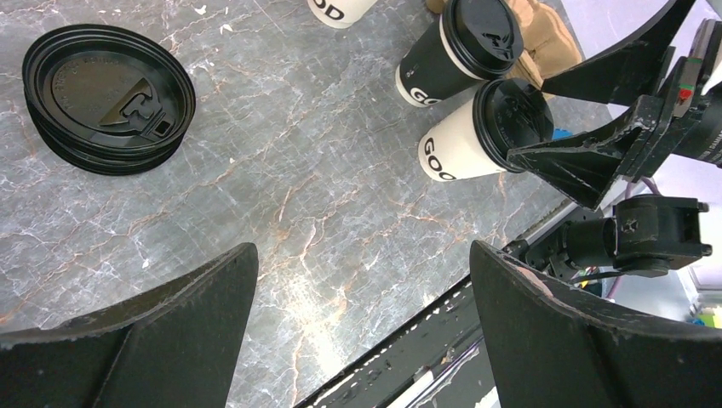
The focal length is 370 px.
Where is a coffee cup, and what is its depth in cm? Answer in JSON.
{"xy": [467, 50], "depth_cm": 32.8}
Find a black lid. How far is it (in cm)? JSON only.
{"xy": [512, 115], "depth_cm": 32.1}
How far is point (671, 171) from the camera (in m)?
0.659
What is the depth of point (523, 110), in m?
0.328
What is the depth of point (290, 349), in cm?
31.6
